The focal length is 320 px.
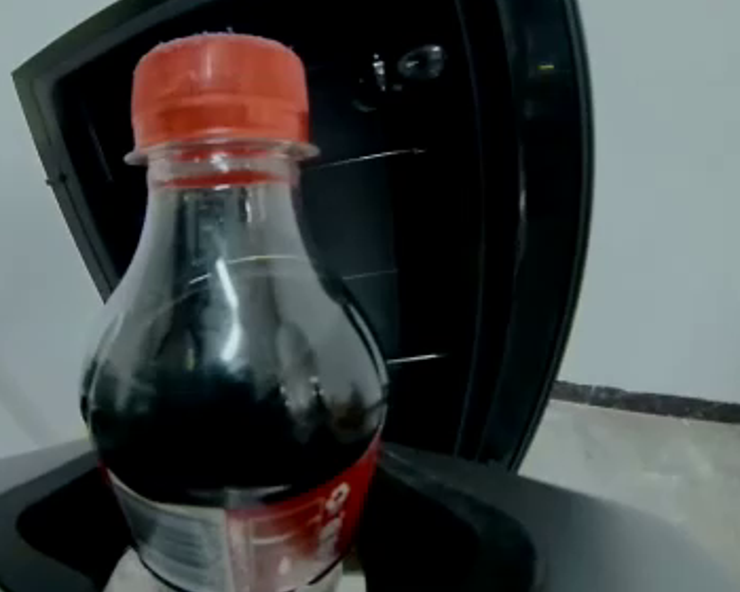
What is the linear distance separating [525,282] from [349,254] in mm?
338

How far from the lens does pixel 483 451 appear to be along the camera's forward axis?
1.091ft

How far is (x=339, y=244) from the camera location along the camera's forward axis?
1.748ft

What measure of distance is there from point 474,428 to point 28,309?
686mm

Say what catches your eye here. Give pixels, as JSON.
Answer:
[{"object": "cola bottle", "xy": [233, 385]}]

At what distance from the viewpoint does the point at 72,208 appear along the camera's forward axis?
0.625ft

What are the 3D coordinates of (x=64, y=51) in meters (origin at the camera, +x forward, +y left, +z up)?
(0.132, 0.217, 0.199)

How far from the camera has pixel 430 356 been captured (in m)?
0.383

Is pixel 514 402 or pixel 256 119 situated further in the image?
pixel 514 402

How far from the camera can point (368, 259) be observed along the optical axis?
0.547 m

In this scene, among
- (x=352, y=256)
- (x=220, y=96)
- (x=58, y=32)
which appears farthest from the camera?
(x=352, y=256)

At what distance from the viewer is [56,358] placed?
38.5 cm

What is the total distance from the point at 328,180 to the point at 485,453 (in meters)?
0.414

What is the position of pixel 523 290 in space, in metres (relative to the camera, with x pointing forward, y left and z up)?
(0.247, -0.115, 0.003)

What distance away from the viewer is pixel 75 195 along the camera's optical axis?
0.613ft

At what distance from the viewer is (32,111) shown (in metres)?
0.142

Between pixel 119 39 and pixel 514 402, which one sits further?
pixel 514 402

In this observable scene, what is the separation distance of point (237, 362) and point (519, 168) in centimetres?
21.6
